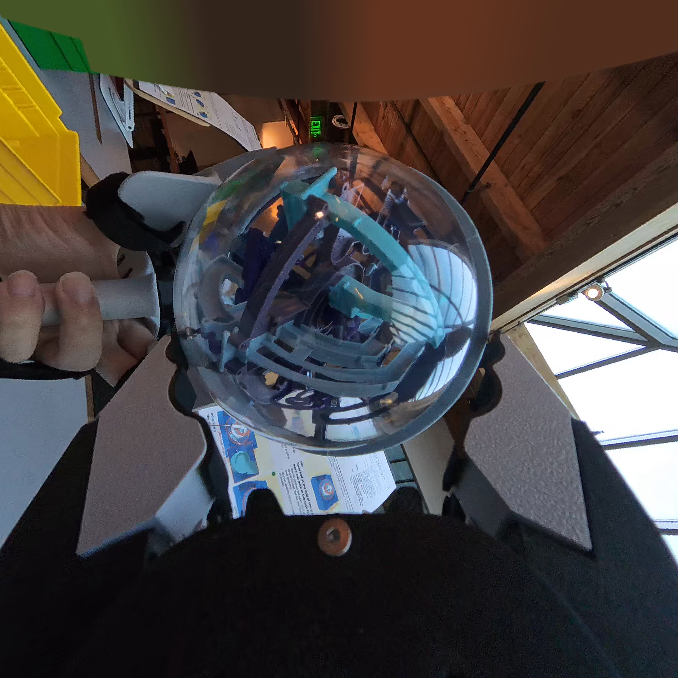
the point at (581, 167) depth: 202 cm.
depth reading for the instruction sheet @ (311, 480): 53 cm.
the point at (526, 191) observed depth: 244 cm.
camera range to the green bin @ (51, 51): 51 cm.
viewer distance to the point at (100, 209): 14 cm.
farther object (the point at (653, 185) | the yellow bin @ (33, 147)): The point at (653, 185).
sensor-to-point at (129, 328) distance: 18 cm.
